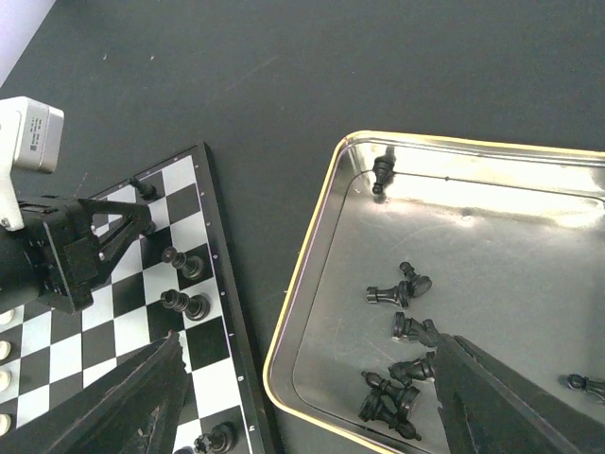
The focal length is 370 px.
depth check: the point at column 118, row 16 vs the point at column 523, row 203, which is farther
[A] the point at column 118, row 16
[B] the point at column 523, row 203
[A]
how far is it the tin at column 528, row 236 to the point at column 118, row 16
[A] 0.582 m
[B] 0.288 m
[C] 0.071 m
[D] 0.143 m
[A]
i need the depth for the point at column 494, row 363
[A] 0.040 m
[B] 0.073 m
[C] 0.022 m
[B]
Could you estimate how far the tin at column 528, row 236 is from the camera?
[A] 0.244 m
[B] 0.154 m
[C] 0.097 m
[A]
